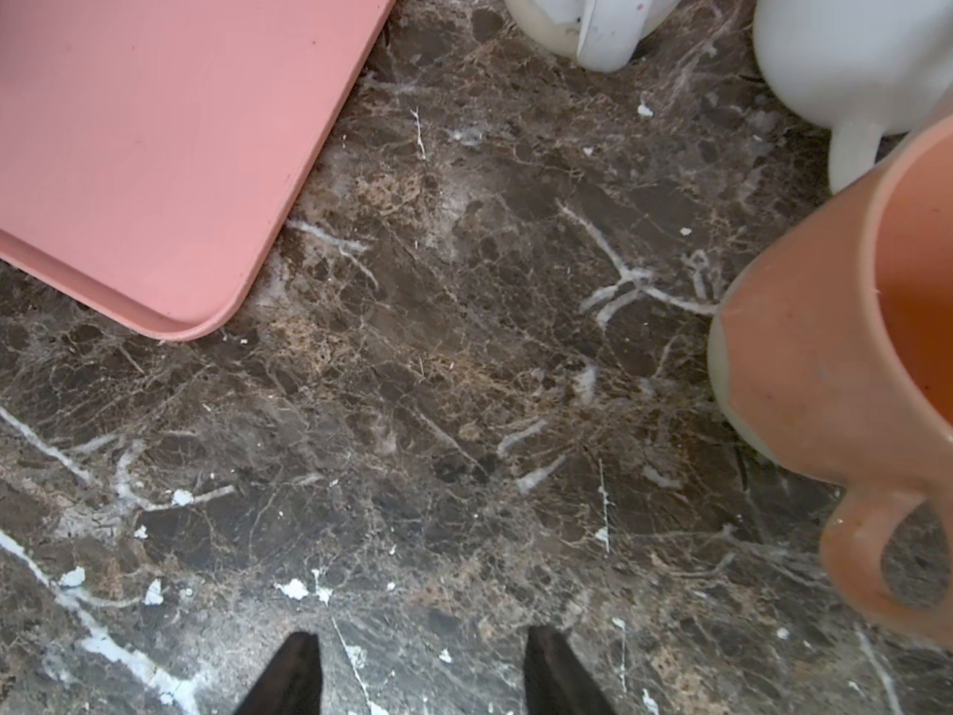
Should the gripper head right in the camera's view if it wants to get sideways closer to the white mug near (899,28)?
yes

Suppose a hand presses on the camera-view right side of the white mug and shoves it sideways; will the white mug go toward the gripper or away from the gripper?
toward the gripper

